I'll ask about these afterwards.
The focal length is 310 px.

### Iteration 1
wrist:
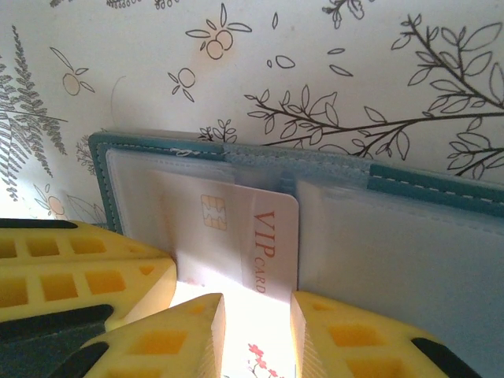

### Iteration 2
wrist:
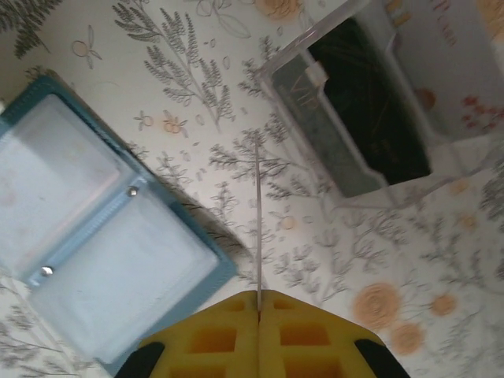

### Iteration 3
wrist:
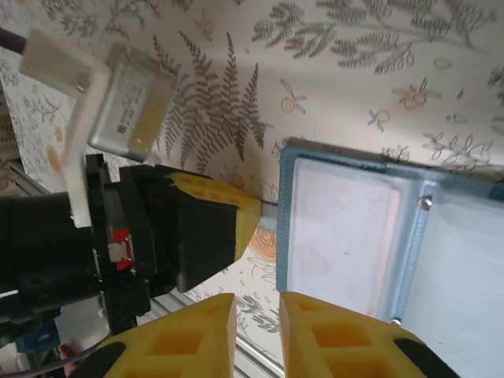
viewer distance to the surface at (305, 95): 165 mm
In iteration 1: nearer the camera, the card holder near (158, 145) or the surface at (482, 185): the surface at (482, 185)
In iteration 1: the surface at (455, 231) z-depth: 72 mm
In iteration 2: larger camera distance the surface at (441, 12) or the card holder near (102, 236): the card holder near (102, 236)
